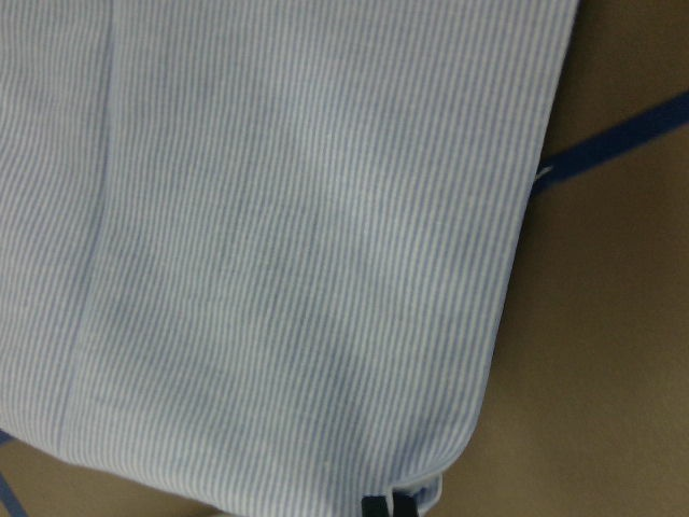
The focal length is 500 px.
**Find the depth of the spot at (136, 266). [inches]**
8 inches

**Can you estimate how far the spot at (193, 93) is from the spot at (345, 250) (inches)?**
3 inches

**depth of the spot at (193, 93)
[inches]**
8 inches

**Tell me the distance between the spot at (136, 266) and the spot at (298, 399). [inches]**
3 inches

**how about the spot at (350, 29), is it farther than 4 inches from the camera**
yes

